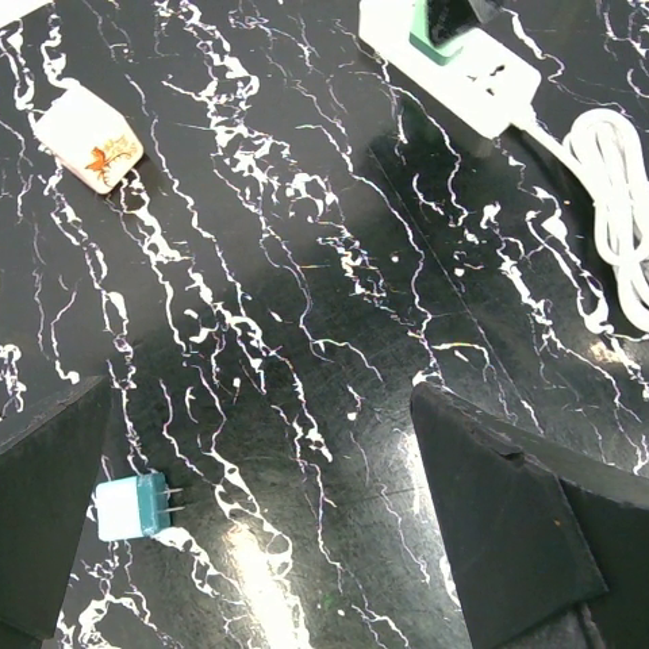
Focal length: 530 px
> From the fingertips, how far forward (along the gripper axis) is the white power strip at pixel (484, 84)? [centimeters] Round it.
32 cm.
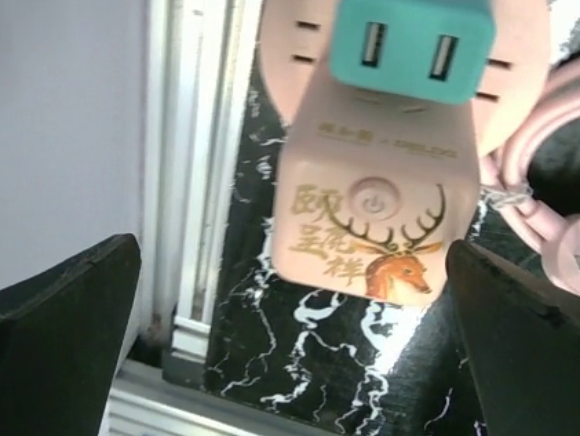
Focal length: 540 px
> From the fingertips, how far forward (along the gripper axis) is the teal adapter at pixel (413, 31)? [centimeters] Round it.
3 cm.
